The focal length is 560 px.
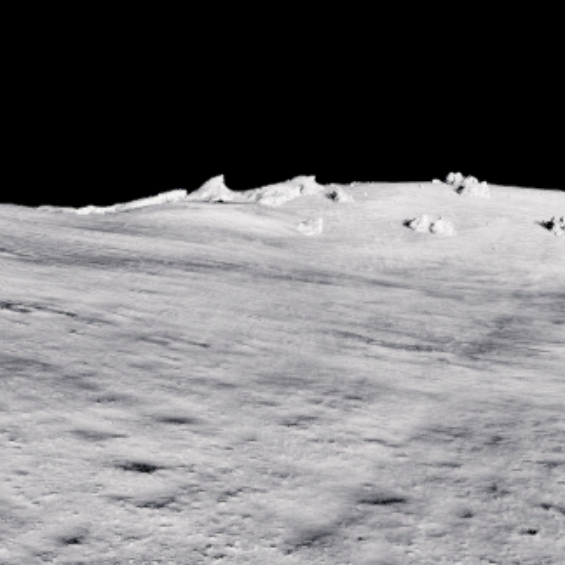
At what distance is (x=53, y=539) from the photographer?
7.25 metres

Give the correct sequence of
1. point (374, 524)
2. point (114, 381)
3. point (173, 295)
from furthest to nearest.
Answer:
point (173, 295) > point (114, 381) > point (374, 524)

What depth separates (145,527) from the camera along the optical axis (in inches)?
305

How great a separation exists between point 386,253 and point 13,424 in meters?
64.5

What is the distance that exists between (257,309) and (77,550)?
1606 centimetres

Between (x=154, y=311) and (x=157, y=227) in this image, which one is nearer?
(x=154, y=311)

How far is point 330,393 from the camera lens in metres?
14.3

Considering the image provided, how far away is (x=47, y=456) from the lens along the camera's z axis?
9192 mm

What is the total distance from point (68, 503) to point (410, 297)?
31.0 metres

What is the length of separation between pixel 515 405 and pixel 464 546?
841cm

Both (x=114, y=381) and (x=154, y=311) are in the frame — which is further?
(x=154, y=311)

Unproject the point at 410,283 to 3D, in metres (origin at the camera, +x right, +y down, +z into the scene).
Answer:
(11.97, 0.10, 50.40)

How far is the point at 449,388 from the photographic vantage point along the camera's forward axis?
54.3ft

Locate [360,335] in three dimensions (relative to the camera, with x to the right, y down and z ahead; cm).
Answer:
(311, 207, 2160)

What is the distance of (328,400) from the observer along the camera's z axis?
13766 millimetres

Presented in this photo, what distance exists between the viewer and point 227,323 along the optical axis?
19.6 m

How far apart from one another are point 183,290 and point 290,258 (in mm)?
29051

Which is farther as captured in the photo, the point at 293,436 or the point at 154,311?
the point at 154,311

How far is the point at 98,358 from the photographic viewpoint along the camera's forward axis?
1393cm

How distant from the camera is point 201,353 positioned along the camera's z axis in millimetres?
15763

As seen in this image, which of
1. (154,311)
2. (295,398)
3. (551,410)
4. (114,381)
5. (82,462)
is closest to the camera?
(82,462)

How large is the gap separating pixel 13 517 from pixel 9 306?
10.7 metres

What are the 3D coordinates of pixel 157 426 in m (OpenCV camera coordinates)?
(-2.26, 2.67, 10.83)
